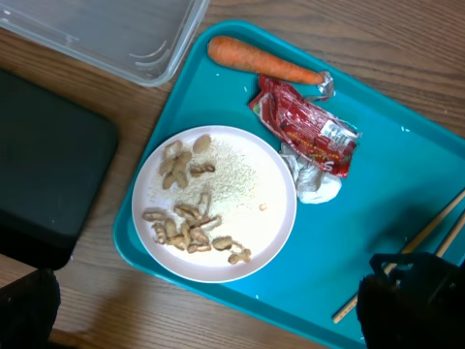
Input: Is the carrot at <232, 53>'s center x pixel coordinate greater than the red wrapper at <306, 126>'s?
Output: No.
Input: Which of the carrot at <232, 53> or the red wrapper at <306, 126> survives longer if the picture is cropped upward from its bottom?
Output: The carrot.
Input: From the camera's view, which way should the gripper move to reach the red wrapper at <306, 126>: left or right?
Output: Right.
